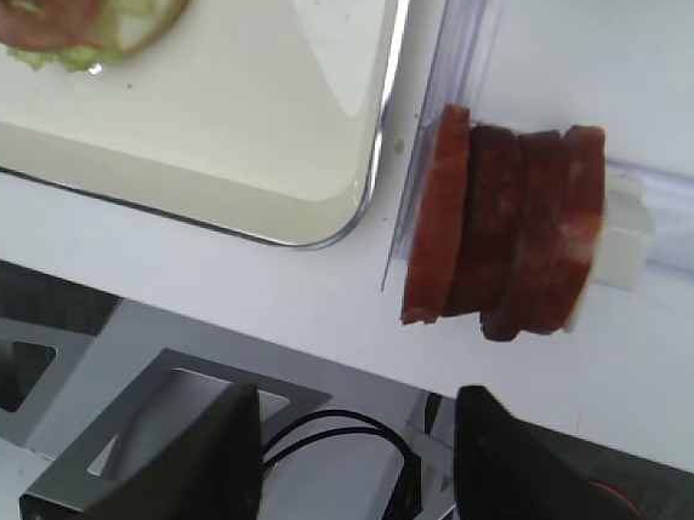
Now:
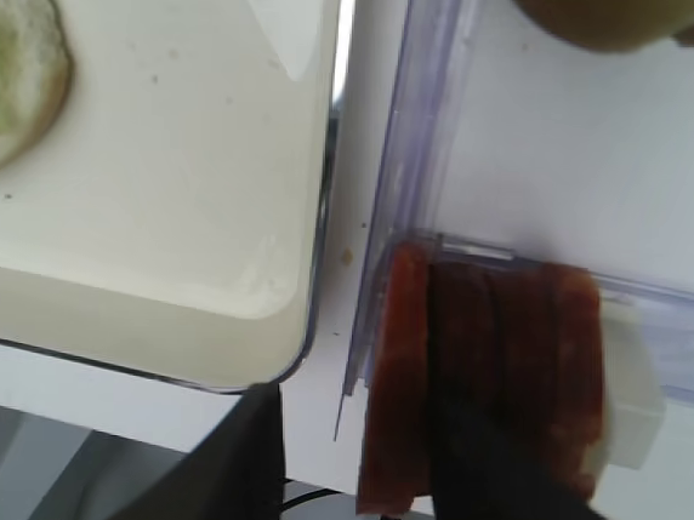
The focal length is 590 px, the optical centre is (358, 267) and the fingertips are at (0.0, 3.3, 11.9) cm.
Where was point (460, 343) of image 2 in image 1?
[494, 167]
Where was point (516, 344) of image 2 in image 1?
[537, 167]
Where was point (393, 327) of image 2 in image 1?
[442, 147]
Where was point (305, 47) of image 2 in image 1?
out of view
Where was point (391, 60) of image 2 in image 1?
out of view
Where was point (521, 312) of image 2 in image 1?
[542, 146]
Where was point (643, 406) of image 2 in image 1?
[635, 230]
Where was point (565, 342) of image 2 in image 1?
[576, 163]
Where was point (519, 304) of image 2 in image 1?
[542, 143]
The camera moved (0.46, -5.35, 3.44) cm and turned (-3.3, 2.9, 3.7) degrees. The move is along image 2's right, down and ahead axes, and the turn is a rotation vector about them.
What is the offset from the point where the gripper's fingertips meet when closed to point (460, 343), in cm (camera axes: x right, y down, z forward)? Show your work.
Match in image 1: (494, 167)
Lens distortion: small
Corrected for the turn = (494, 167) rotated by (3.3, -2.9, -3.7) degrees = (457, 125)
Disparity in y = 125 − 343 = -218 px
Pixels from centre = 125 − 267 = -142 px
Depth = (focal length × move down − pixels from centre × move ahead) ÷ disparity = (590 × (-5.35) − (-142) × 3.44) ÷ (-218) = (-3156.5 − (-488.48)) ÷ (-218) = -2668.02 ÷ (-218) = 12.2 cm
Right of the camera = (x − centre x) × depth ÷ focal length = (460 − 358) × 12.2 ÷ 590 = 2.1 cm
Down from the camera = (y − centre y) × depth ÷ focal length = (343 − 267) × 12.2 ÷ 590 = 1.6 cm
Offset = (right, down, depth) − fingertips = (2.1, 1.6, 12.2) − (0.0, 3.3, 11.9) = (2.1, -1.7, 0.3) cm
Between the fingers? maybe
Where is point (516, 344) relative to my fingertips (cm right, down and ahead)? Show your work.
Match in image 1: (537, 167)
Lens distortion: small
Corrected for the turn = (537, 167) rotated by (3.3, -2.9, -3.7) degrees = (499, 123)
Disparity in y = 123 − 344 = -221 px
Pixels from centre = 123 − 267 = -144 px
Depth = (focal length × move down − pixels from centre × move ahead) ÷ disparity = (590 × (-5.35) − (-144) × 3.44) ÷ (-221) = (-3156.5 − (-495.36)) ÷ (-221) = -2661.14 ÷ (-221) = 12.0 cm
Right of the camera = (x − centre x) × depth ÷ focal length = (516 − 358) × 12.0 ÷ 590 = 3.2 cm
Down from the camera = (y − centre y) × depth ÷ focal length = (344 − 267) × 12.0 ÷ 590 = 1.6 cm
Offset = (right, down, depth) − fingertips = (3.2, 1.6, 12.0) − (0.0, 3.3, 11.9) = (3.2, -1.7, 0.1) cm
Between the fingers? maybe
